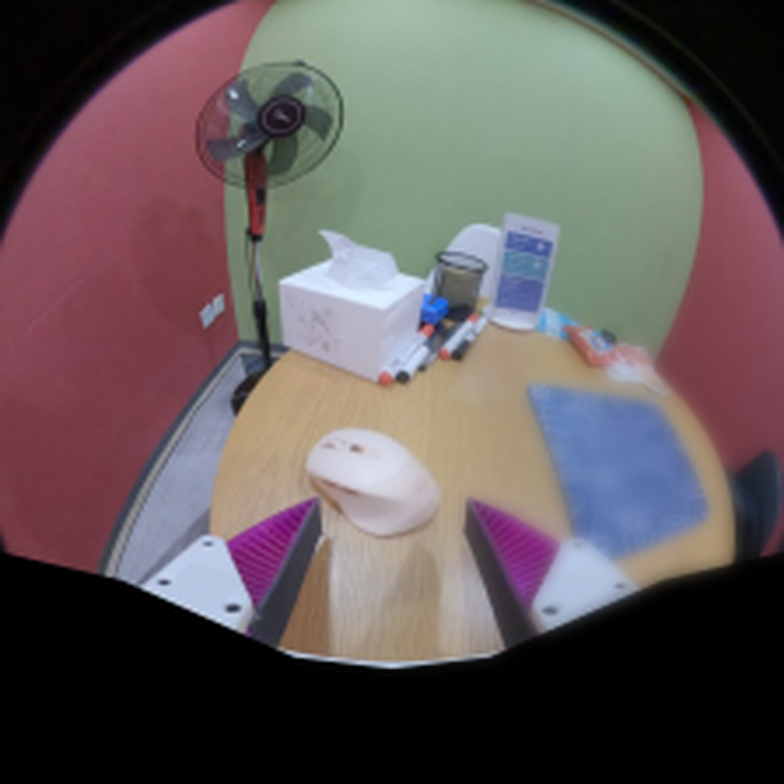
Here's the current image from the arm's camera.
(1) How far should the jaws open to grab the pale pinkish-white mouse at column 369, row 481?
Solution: About 67mm, judging by the image.
